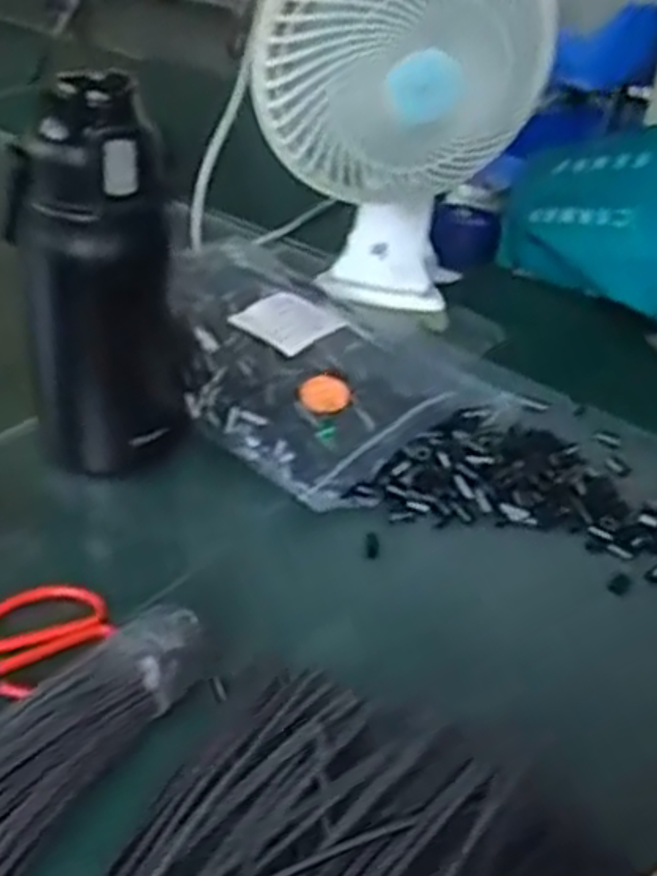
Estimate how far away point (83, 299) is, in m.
0.546
